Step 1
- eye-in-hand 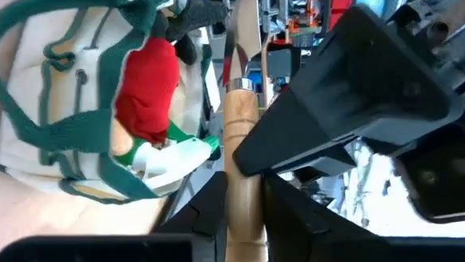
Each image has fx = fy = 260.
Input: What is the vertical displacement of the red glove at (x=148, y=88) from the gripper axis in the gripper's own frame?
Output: 2 cm up in the wrist view.
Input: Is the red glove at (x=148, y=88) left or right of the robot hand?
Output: Left, I think.
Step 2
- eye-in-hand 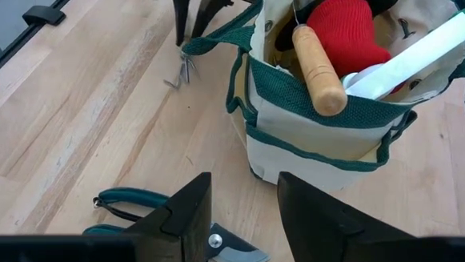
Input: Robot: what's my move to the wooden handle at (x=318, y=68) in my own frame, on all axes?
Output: That's 4 cm right, 4 cm up and 5 cm forward.
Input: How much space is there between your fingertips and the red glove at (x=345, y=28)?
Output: About 15 cm.
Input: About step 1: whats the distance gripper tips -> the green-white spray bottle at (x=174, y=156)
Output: 13 cm, roughly.
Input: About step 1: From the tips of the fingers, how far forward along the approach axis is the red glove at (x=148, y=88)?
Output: That'd be 12 cm.
